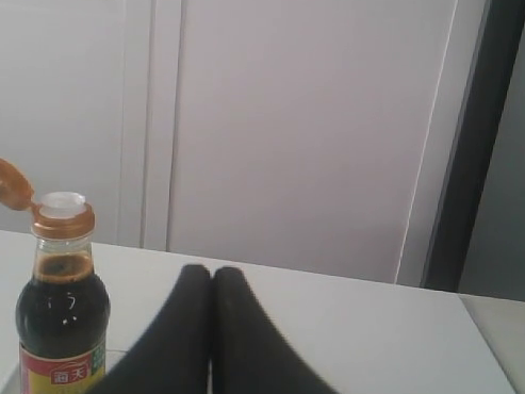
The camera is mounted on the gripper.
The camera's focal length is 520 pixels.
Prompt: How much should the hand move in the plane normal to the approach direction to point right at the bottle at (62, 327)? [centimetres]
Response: Left 9.9cm, down 15.8cm.

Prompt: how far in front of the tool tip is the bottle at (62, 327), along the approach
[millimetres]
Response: 200mm.

